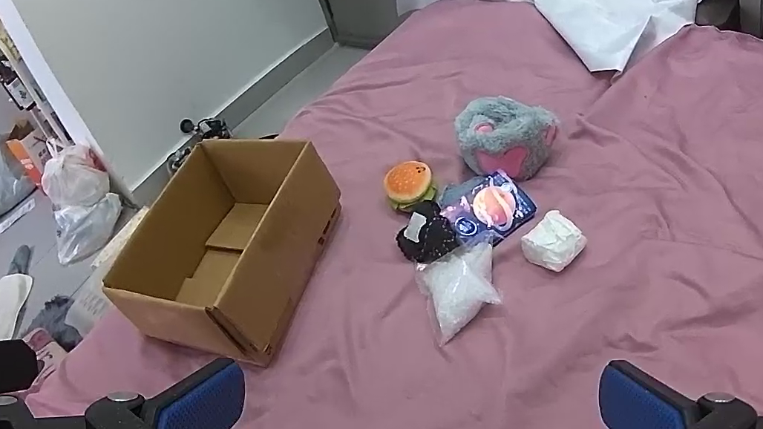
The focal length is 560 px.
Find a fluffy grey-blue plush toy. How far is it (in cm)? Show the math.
Location: (509, 136)
Edge pixels: (455, 123), (549, 153)
Size in the image = √((549 − 455)² + (153 − 123)²) = 99 px
Physical size ≈ 9.4 cm
Distance from the camera = focal length × physical size ÷ size in the image = 560 × 9.4 ÷ 99 = 53.2 cm
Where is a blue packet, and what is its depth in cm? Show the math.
Location: (488, 207)
Edge pixels: (453, 227), (518, 186)
Size in the image = √((518 − 453)² + (227 − 186)²) = 77 px
Physical size ≈ 6.8 cm
Distance from the camera = focal length × physical size ÷ size in the image = 560 × 6.8 ÷ 77 = 49.5 cm
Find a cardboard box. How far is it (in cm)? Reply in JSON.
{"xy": [228, 211], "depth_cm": 60.1}
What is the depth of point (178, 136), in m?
1.514
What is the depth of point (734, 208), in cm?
42.0
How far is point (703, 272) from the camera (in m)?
0.378
